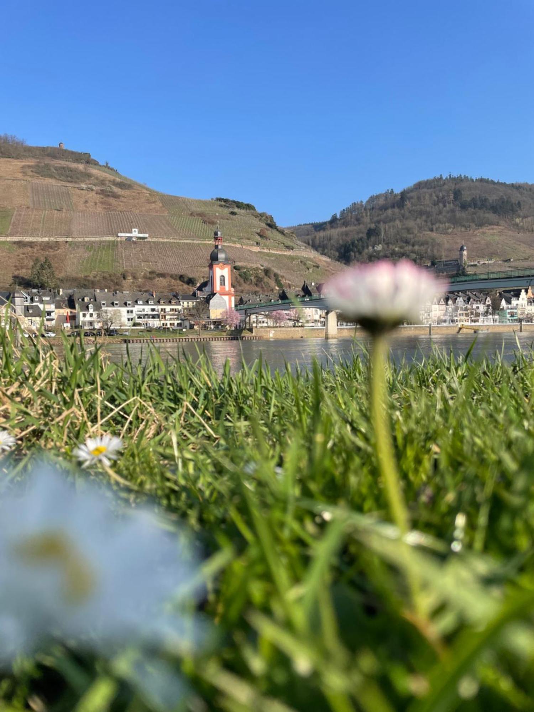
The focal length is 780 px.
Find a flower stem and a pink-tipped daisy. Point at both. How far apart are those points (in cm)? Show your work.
Flower stem: at (390, 462), depth ~ 14.5 cm
Pink-tipped daisy: at (382, 292), depth ~ 14.4 cm
Gap in the image plane ~ 3.2 cm
Depth gap = 14.5 - 14.4 = 0.1 cm
Straight-line distance = sqrt(gap in the image plane**2 + depth gap**2) = sqrt(3.2**2 + 0.1**2) = 3.2 cm
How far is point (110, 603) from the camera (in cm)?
14.6
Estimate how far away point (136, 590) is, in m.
0.146
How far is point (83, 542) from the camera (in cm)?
14.6
